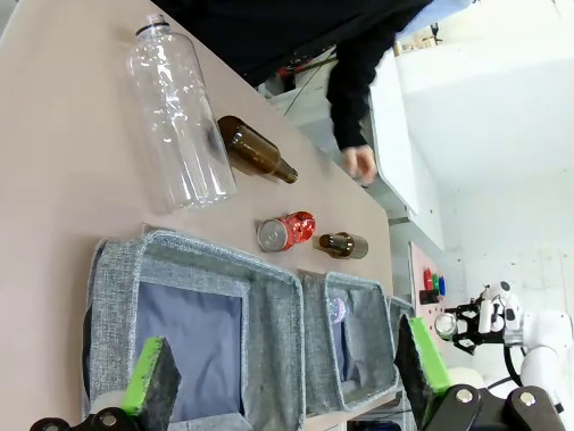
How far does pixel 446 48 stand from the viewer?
211.2 centimetres

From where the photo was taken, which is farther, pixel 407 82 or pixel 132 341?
pixel 407 82

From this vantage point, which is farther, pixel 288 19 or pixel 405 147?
pixel 405 147

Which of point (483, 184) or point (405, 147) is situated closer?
point (405, 147)

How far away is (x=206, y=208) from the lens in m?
0.535

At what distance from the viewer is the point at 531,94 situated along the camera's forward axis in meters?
2.115

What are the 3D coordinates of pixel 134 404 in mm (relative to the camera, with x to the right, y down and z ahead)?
(-41, 52, 99)

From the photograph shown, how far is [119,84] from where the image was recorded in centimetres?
43.1

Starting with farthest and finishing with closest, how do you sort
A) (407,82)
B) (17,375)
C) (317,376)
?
1. (407,82)
2. (317,376)
3. (17,375)

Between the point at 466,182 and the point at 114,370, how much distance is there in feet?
11.470

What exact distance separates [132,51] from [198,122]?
4.75 inches

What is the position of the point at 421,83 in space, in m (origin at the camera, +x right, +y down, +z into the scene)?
(0.760, -0.745, 2.171)

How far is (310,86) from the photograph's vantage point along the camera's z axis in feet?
8.344

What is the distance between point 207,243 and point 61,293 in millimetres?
154

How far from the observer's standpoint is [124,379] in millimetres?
297

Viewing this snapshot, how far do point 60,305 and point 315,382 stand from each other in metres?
0.387

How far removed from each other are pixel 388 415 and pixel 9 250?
2074mm

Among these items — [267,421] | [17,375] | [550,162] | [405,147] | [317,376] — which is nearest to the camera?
[17,375]

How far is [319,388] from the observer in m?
0.569

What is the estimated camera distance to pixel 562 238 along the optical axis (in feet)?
9.693

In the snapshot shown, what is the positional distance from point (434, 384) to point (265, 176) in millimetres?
599

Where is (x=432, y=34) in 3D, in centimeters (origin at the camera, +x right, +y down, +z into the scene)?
(114.4, -141.2, 288.2)

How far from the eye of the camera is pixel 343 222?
966 mm
